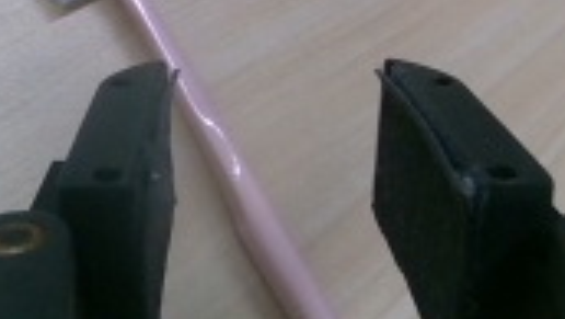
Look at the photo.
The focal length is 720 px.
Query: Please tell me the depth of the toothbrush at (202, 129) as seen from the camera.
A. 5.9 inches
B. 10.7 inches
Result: A
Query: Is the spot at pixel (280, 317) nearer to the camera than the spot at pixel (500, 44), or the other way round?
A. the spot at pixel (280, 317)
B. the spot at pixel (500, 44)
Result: A
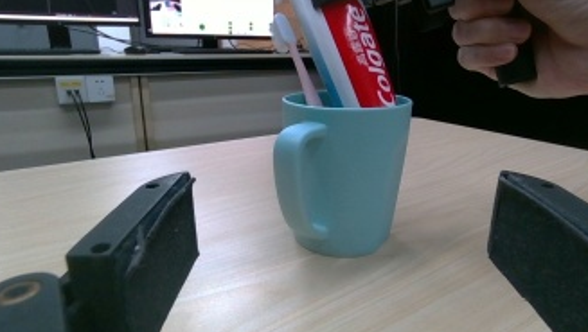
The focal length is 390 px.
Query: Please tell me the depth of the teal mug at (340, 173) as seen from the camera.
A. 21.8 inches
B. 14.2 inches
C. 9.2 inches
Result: C
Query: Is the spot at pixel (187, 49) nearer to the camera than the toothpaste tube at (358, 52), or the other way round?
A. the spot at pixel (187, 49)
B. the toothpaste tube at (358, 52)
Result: B
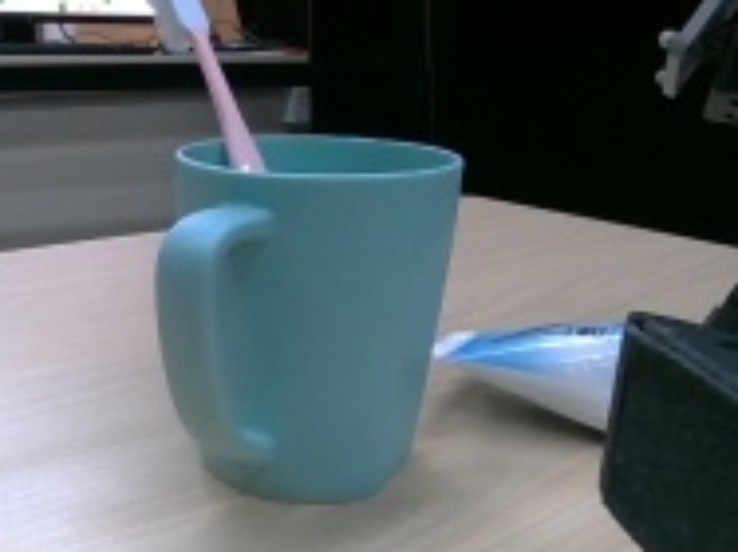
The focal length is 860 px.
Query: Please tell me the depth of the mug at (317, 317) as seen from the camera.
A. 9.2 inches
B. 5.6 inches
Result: A
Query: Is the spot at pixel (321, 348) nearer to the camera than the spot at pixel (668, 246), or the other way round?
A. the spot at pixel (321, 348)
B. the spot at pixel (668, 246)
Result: A
